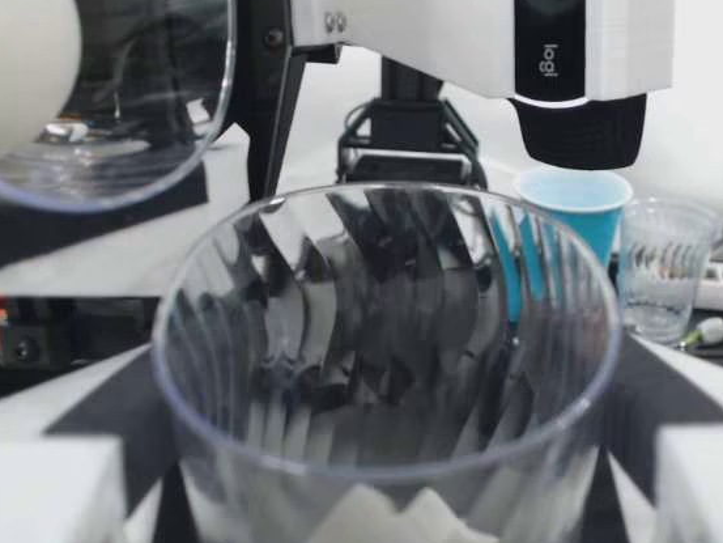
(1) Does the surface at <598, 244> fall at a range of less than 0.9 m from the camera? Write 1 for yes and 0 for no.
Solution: 1
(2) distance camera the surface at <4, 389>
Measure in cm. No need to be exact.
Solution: 63 cm
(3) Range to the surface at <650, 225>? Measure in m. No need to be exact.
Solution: 0.66 m
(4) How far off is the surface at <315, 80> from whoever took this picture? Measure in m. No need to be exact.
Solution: 0.87 m
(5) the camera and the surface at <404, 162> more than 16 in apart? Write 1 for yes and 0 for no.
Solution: 1
